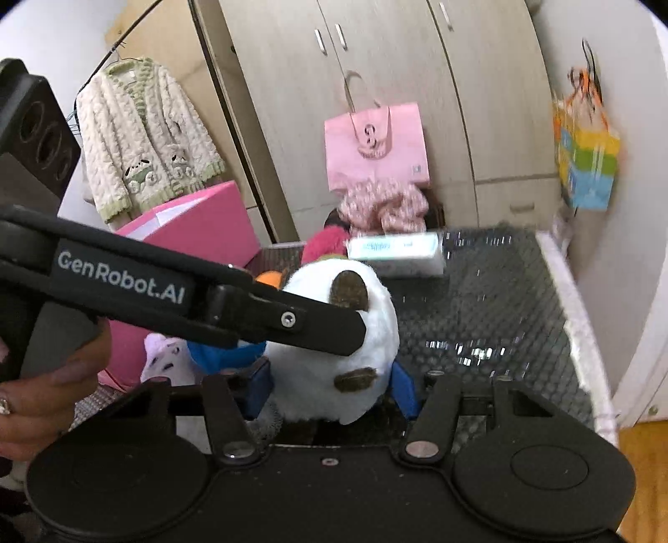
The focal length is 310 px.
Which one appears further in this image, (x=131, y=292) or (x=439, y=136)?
(x=439, y=136)

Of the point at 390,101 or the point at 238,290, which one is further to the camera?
the point at 390,101

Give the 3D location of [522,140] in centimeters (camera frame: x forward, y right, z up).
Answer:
(82.3, 65.8, 51.1)

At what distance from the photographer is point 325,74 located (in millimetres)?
873

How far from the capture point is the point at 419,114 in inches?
31.58

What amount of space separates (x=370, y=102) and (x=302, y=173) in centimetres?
36.7

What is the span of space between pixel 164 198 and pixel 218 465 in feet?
3.852

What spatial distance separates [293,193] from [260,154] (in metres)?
0.323

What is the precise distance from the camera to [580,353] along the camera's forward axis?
15.4 centimetres

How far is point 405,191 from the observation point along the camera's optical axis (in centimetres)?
28.1

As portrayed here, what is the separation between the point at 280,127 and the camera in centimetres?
102.1

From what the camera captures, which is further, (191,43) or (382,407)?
(191,43)

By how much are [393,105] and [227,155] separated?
2.462 feet

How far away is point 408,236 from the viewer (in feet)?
0.849

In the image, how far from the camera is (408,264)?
263mm

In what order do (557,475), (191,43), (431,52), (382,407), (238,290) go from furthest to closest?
(191,43) > (431,52) > (382,407) > (238,290) > (557,475)

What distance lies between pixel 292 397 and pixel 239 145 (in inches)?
36.76

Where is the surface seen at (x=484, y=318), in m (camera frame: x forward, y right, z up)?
(0.211, 0.116, -0.020)

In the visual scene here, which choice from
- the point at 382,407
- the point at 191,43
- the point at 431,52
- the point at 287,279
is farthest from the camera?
the point at 191,43

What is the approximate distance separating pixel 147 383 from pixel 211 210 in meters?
0.317

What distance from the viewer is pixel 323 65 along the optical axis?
0.854 metres

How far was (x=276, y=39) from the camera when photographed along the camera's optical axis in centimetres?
82.3

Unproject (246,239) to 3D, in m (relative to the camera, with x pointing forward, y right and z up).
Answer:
(0.424, -0.116, 0.072)
